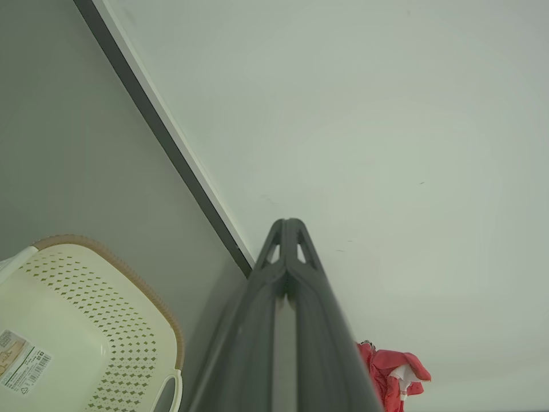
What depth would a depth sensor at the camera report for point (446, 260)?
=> Around 757 mm
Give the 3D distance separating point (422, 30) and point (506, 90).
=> Around 212 mm
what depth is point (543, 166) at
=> Around 577 mm
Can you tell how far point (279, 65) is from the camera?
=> Around 551 mm
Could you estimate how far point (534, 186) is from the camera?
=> Around 603 mm
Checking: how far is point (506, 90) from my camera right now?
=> Around 514 mm
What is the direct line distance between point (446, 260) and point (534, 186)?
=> Around 279 mm
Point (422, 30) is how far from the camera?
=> Around 487 mm
